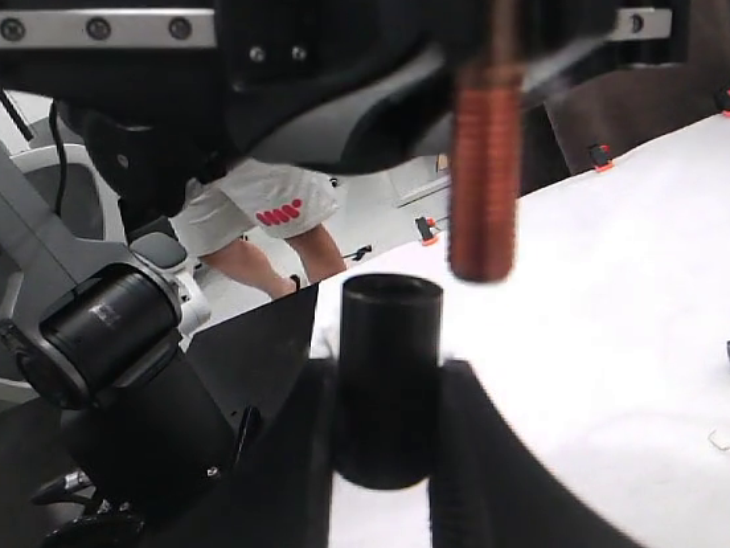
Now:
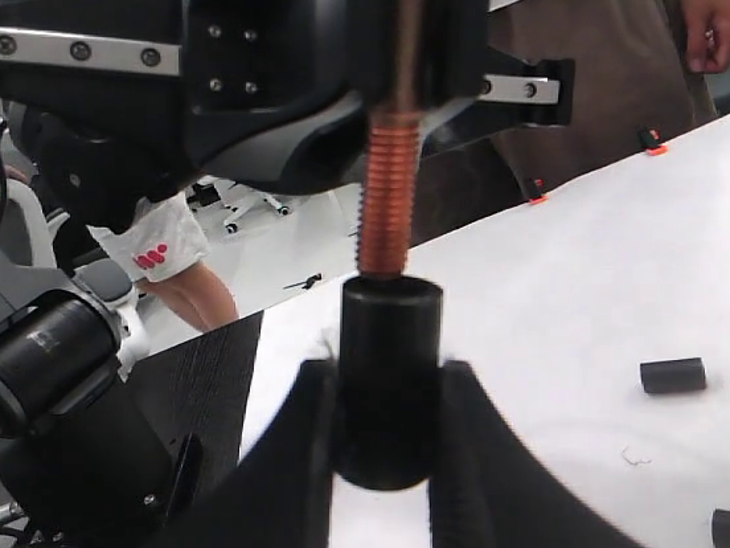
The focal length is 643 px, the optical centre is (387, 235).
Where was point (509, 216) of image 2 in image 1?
[574, 184]
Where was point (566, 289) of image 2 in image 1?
[639, 260]
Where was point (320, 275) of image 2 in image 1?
[370, 247]
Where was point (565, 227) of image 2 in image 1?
[635, 194]
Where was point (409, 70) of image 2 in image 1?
moved
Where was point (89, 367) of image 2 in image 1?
[150, 340]
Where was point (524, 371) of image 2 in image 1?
[595, 348]
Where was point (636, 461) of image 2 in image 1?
[725, 446]
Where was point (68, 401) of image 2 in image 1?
[130, 374]
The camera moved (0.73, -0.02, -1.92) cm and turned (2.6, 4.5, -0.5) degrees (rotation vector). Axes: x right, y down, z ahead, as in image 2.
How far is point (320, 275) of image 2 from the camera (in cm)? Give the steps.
In image 1: (370, 247)
Lens distortion: small
Corrected for the turn = (370, 247) rotated by (-2.6, -4.5, 0.5) degrees = (319, 276)
Disparity in x = 319 - 320 = -1 px, too small to triangulate
Estimated depth ~ 267.6 cm
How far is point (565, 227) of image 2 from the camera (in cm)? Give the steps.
In image 1: (635, 194)
Lens distortion: small
Corrected for the turn = (635, 194) rotated by (-2.6, -4.5, 0.5) degrees = (578, 226)
Disparity in x = 578 - 565 = 13 px
Pixels from centre = 578 - 387 = 191 px
Depth = (focal length * move right - pixels from centre * move ahead) / disparity = (643 * 0.73 - 191 * (-1.92)) / 13 = (469.39 - (-366.72)) / 13 = 836.11 / 13 = 64.3 cm
